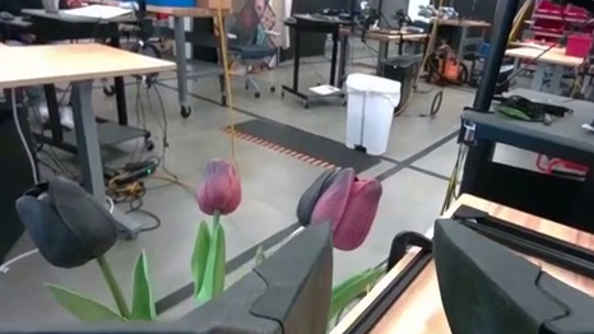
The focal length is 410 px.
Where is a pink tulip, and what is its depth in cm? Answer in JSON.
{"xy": [221, 186], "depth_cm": 31.1}
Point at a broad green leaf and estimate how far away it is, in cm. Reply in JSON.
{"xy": [87, 310], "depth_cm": 20.9}
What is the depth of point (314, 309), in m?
0.078
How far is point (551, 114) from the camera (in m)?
1.191
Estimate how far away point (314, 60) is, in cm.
588.6
